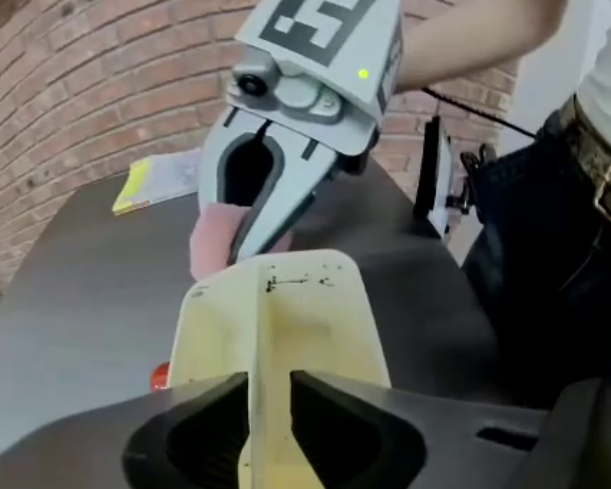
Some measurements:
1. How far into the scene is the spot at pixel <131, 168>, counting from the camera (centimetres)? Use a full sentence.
Along the camera's viewing axis, the spot at pixel <131, 168> is 41.2 centimetres out.
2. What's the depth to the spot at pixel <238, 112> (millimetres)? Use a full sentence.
The camera is separated from the spot at pixel <238, 112> by 138 millimetres.
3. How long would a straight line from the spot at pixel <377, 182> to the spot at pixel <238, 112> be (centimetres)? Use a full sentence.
Going straight from the spot at pixel <377, 182> to the spot at pixel <238, 112> covers 29.2 centimetres.
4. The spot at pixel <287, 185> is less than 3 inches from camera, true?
No
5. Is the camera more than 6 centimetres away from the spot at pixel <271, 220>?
Yes
